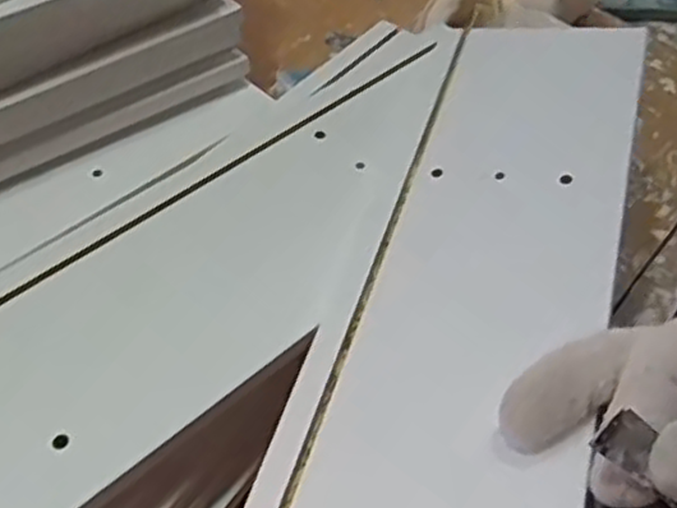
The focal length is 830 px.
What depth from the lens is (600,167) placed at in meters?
0.378

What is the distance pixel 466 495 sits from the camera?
29.2 centimetres

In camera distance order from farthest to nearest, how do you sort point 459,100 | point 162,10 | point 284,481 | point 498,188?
point 162,10, point 459,100, point 498,188, point 284,481

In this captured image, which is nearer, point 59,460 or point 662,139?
point 59,460

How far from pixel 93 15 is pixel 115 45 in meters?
0.023

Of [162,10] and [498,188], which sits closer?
[498,188]

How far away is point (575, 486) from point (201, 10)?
400mm

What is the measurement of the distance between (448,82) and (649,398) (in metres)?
0.233

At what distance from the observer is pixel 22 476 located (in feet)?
1.105

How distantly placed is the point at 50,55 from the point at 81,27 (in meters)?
0.025

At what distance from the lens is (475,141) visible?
413 millimetres

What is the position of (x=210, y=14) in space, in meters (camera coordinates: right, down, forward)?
(-0.084, -0.159, 0.551)

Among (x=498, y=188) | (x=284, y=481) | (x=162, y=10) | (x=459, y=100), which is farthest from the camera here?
(x=162, y=10)

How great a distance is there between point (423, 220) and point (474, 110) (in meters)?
0.081

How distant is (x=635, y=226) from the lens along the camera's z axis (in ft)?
1.680

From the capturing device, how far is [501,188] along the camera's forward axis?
15.21 inches

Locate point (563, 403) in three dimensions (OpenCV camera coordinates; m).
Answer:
(0.079, 0.053, 0.288)

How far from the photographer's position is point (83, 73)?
52.7cm

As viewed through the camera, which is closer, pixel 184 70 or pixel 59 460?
pixel 59 460

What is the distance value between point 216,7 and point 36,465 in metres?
0.327

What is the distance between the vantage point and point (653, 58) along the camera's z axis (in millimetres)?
611

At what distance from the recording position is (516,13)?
56.3 centimetres

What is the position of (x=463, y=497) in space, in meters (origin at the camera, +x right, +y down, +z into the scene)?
(0.044, 0.085, 0.292)
